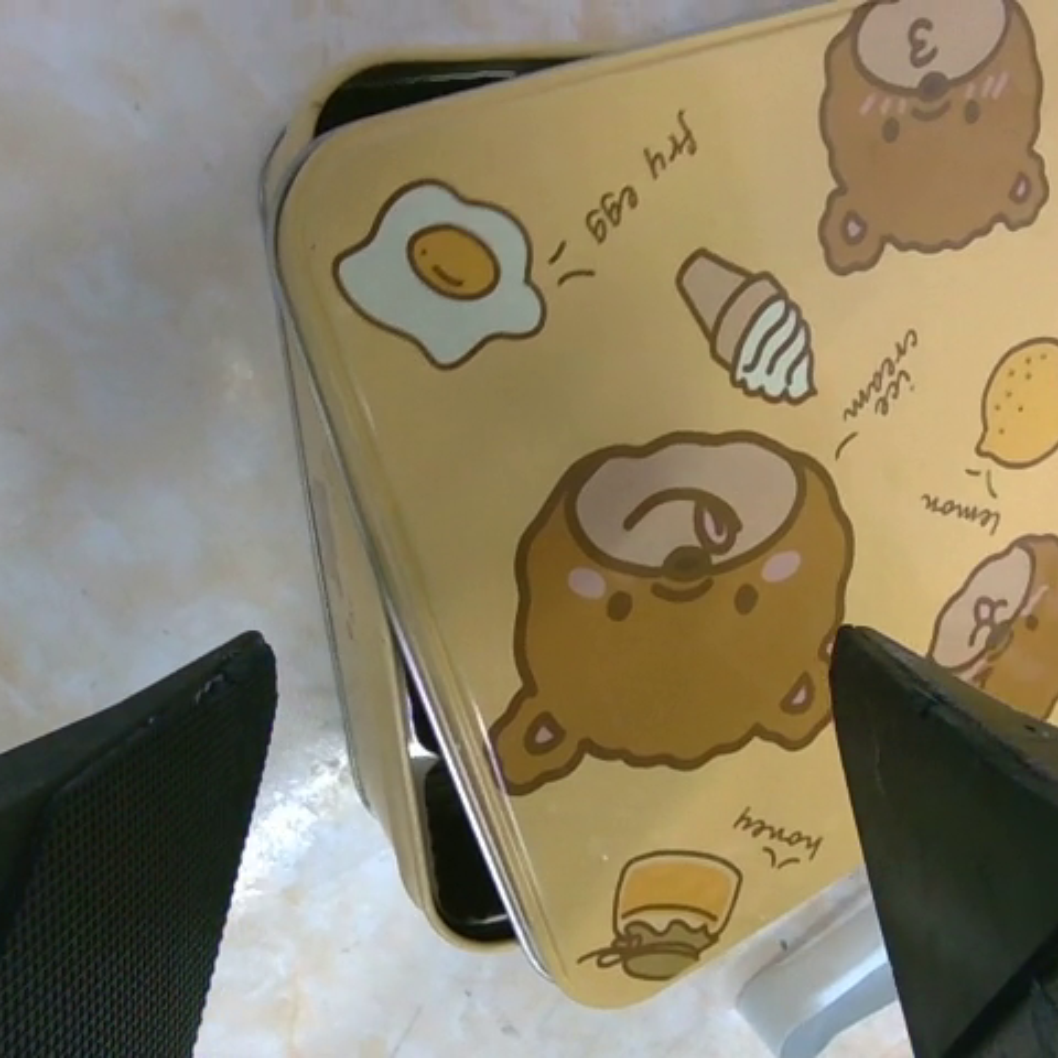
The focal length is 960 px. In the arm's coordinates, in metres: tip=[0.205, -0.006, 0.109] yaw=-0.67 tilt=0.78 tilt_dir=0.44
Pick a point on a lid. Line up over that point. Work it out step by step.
Lid: at (715, 351)
Spot straight below the gripper: (492, 609)
Error right in the image: about 0.045 m
Error up in the image: about 0.046 m
Image right, in the arm's axes = (cos(yaw), sin(yaw)) = (cos(-0.67), sin(-0.67)) = (0.784, -0.621)
Image up, in the arm's axes = (-sin(yaw), cos(yaw)) = (0.621, 0.784)
Move = error right * image right + error up * image up = 0.045 * (0.784, -0.621) + 0.046 * (0.621, 0.784) = (0.064, 0.008) m
New position = tip + move = (0.205, -0.006) + (0.064, 0.008) = (0.269, 0.002) m
Length of the move = sqrt(0.064^2 + 0.008^2) = 0.064 m
Lined up before the move (within 0.02 m)? 0.064 >= 0.02, so no
